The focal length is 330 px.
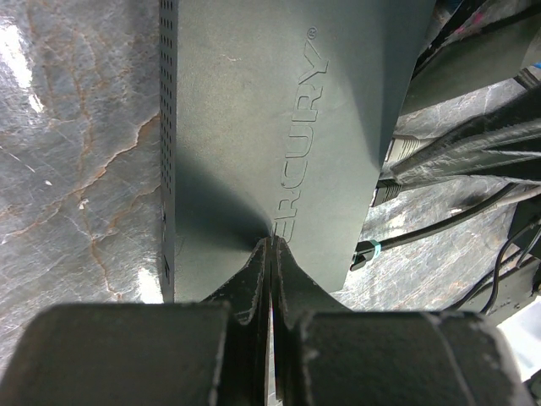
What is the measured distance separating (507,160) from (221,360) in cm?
15.3

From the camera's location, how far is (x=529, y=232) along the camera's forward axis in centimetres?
30.5

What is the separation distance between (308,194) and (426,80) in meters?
0.072

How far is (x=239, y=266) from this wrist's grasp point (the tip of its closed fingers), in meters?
0.018

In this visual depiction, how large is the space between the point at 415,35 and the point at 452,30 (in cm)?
1.6

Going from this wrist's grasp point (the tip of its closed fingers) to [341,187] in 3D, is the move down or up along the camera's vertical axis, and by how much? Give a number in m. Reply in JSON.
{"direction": "up", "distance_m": 0.026}

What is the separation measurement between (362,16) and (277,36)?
3.4cm

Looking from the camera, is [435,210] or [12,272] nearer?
[12,272]

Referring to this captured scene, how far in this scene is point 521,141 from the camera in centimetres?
12.4

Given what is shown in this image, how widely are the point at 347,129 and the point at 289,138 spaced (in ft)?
0.090

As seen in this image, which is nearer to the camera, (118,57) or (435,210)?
(118,57)

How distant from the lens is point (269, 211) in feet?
0.469

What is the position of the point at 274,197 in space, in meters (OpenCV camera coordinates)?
(-0.001, -0.003, 0.141)

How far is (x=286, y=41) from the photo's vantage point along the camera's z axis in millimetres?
110

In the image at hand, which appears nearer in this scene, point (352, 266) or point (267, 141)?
point (267, 141)

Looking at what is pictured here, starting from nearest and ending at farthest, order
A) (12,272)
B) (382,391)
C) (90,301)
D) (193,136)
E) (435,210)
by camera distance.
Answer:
(382,391)
(193,136)
(12,272)
(90,301)
(435,210)

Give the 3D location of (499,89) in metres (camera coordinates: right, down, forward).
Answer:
(0.145, -0.074, 0.212)

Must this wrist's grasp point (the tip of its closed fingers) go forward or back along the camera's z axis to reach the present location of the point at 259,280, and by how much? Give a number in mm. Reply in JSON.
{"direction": "back", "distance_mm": 52}

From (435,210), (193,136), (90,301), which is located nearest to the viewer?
(193,136)

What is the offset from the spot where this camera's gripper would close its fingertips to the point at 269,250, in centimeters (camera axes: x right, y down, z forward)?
(-0.1, 0.0, -1.8)

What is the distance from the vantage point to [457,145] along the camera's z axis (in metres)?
0.129

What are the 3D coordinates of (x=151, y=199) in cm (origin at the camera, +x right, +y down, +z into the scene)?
(-5.4, -0.2, 14.3)

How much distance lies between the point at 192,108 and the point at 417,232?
0.179m

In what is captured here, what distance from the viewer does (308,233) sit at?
160 mm

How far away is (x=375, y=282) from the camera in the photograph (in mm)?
264

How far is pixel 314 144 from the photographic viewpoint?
13.6cm

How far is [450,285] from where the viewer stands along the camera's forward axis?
33.5 centimetres
